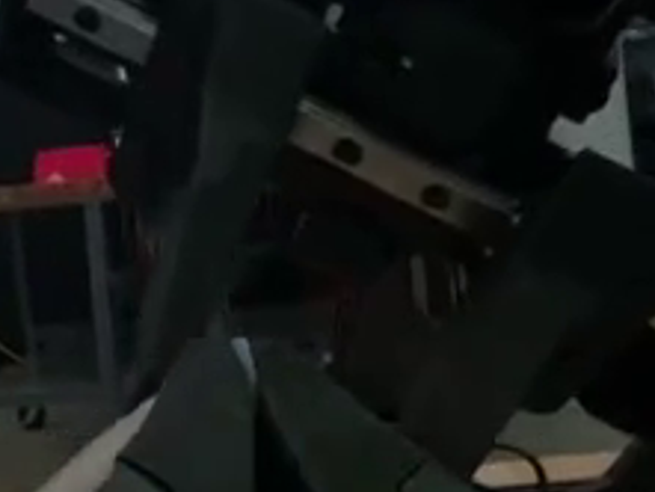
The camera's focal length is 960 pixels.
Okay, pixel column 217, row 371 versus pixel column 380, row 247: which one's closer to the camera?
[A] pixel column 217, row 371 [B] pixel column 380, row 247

A

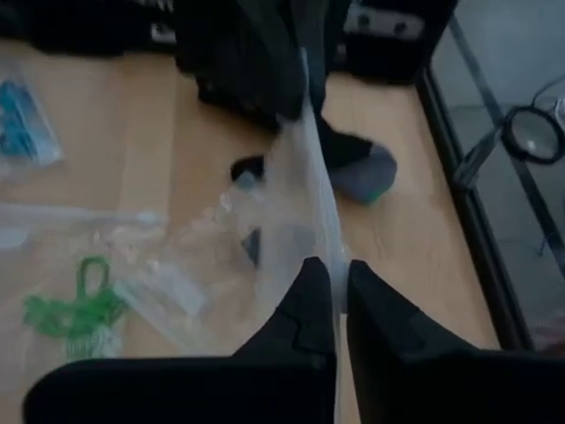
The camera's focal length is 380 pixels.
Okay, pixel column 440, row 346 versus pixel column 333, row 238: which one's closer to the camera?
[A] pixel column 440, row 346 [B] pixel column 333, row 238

A

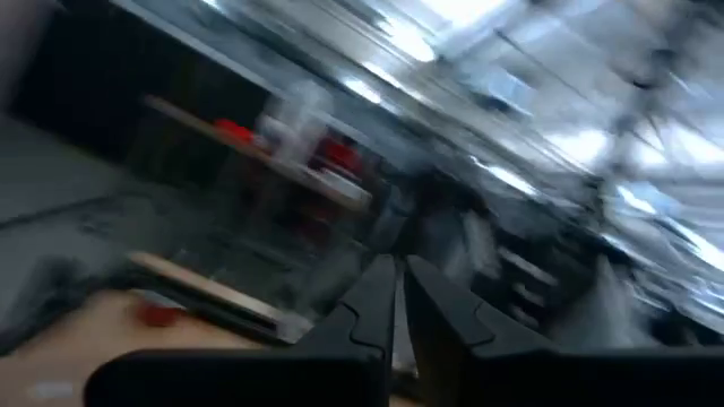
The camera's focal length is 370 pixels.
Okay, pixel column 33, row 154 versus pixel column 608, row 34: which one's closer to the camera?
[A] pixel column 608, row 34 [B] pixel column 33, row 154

A

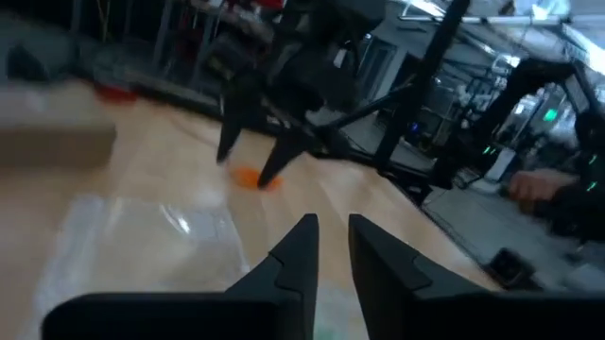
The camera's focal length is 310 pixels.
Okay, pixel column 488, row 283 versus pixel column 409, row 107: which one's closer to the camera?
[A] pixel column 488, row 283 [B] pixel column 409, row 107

A

